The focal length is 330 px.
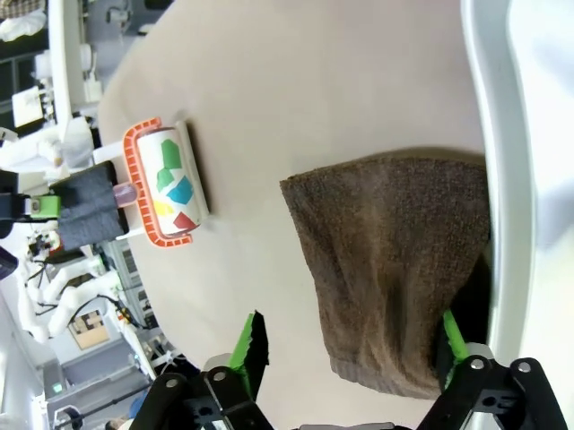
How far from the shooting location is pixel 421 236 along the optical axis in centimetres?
14.3

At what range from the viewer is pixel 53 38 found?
1.14 metres

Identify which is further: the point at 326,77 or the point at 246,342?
the point at 326,77

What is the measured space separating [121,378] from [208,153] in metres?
5.34

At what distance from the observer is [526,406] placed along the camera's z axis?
6.4 cm

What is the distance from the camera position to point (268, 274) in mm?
302

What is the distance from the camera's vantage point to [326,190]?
196mm

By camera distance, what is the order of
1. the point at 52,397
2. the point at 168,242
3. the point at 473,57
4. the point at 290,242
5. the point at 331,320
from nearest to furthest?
the point at 473,57
the point at 331,320
the point at 290,242
the point at 168,242
the point at 52,397

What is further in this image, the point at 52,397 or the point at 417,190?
the point at 52,397

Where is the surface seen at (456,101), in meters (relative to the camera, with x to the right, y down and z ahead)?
(0.084, -0.059, 0.134)

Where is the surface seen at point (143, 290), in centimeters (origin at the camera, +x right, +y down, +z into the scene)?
(-87.0, 41.2, 189.7)

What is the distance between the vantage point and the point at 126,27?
4.868ft

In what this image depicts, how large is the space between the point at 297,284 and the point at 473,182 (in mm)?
177

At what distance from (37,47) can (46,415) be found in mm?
5828

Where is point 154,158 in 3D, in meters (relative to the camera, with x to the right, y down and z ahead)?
(-0.123, -0.065, 0.296)

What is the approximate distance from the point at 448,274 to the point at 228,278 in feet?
0.89

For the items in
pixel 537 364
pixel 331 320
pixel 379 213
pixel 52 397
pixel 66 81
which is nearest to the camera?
pixel 537 364

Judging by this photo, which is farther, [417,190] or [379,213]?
[379,213]

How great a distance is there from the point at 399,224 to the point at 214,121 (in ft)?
0.68

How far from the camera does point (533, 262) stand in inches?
4.93

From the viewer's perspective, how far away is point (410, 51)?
0.14m

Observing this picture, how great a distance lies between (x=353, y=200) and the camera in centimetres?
18.2

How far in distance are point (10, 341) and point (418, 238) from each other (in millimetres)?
6085
